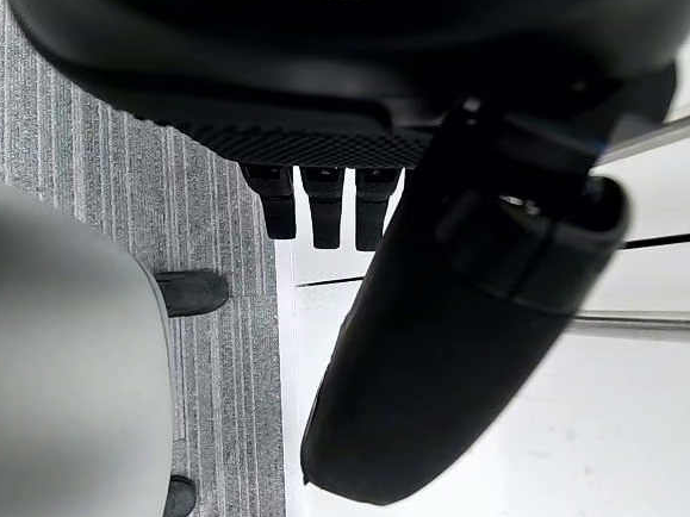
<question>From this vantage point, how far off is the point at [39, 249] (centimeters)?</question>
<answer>11.3 cm</answer>
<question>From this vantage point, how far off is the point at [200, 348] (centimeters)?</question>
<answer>55.0 cm</answer>
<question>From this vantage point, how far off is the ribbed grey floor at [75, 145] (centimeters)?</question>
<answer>50.9 cm</answer>
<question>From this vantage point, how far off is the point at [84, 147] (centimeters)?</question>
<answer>51.3 cm</answer>
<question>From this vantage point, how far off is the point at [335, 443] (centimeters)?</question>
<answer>6.5 cm</answer>
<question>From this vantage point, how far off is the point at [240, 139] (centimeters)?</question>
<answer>7.5 cm</answer>
